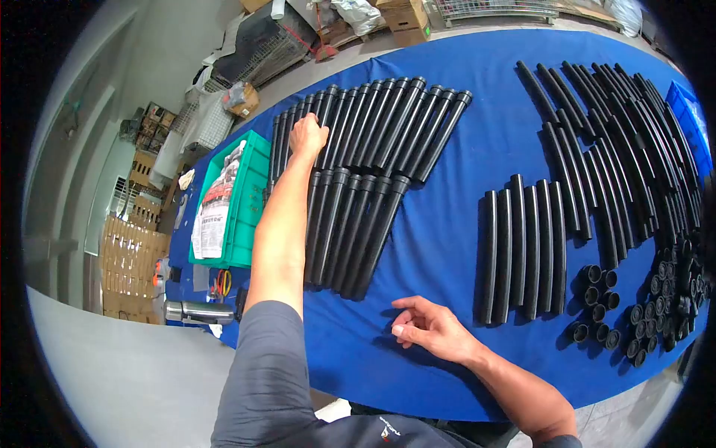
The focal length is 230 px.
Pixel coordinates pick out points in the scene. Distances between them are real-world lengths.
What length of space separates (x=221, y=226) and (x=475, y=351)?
633 millimetres

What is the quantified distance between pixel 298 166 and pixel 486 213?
33.8 cm

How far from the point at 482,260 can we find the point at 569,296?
17.9cm

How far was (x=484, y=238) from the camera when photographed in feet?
1.151

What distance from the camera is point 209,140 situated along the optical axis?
7.521 feet

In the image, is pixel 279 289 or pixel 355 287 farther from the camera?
pixel 355 287

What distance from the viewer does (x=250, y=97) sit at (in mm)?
2347

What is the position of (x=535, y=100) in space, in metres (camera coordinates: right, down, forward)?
(0.365, -0.280, 0.349)

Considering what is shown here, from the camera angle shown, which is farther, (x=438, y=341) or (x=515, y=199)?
(x=515, y=199)

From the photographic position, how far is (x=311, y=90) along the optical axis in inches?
28.43

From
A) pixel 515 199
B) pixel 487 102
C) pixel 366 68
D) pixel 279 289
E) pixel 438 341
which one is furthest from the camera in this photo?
pixel 366 68

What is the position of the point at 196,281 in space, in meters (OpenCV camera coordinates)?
(-0.768, 0.237, 0.764)

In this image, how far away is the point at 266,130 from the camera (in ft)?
2.656

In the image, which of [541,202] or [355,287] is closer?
[541,202]

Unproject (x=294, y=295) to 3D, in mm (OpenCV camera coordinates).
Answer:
(-94, 84, 263)

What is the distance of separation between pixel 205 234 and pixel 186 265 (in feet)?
2.140

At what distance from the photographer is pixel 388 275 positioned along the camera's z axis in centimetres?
41.9

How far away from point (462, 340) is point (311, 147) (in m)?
0.427

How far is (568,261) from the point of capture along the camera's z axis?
27.2cm

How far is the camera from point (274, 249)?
280 millimetres

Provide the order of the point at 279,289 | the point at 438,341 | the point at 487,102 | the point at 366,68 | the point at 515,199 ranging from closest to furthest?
the point at 279,289 → the point at 438,341 → the point at 515,199 → the point at 487,102 → the point at 366,68

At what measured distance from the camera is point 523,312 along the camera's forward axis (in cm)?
28.2

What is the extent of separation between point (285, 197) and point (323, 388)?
409 mm
